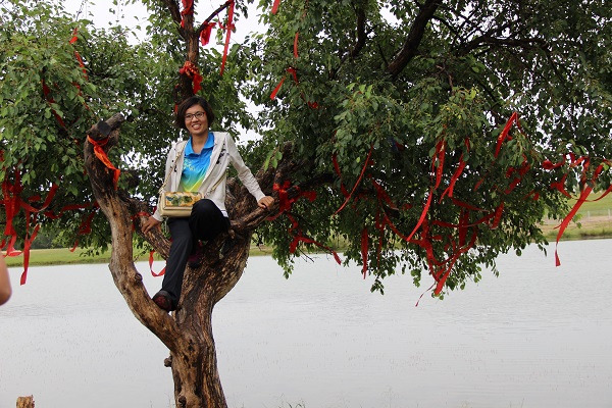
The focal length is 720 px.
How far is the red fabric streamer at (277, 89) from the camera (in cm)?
714.8
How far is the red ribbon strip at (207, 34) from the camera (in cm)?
800.0
